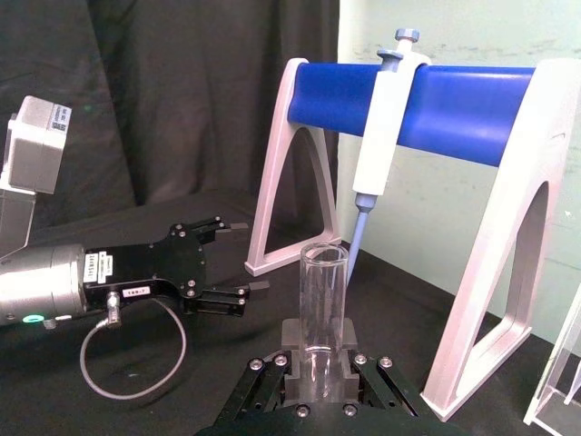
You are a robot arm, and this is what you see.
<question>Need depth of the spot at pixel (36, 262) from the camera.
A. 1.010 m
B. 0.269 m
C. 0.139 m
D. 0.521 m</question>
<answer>B</answer>
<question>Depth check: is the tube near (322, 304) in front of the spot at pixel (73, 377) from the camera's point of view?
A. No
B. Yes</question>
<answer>B</answer>
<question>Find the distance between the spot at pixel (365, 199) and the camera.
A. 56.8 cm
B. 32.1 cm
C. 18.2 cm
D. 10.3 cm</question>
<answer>B</answer>
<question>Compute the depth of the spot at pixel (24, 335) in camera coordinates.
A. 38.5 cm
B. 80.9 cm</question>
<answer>A</answer>
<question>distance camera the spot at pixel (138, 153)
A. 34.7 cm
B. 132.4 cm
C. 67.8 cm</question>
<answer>C</answer>
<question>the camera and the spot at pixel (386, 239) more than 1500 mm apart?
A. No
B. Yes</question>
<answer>A</answer>
